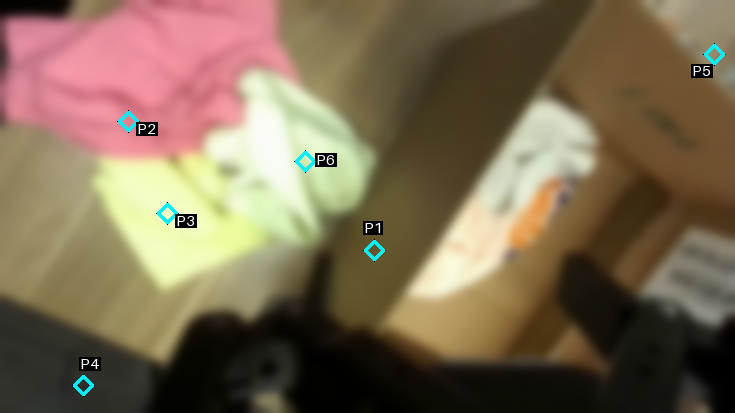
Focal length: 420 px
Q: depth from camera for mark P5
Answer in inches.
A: 24.8 in.
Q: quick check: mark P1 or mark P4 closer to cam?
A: Mark P1.
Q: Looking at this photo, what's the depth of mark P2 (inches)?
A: 17.6 in.
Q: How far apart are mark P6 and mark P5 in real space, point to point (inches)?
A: 24.9 in.
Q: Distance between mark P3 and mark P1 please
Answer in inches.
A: 9.9 in.
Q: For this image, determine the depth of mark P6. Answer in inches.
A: 19.5 in.
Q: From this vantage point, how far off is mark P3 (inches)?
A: 19.4 in.
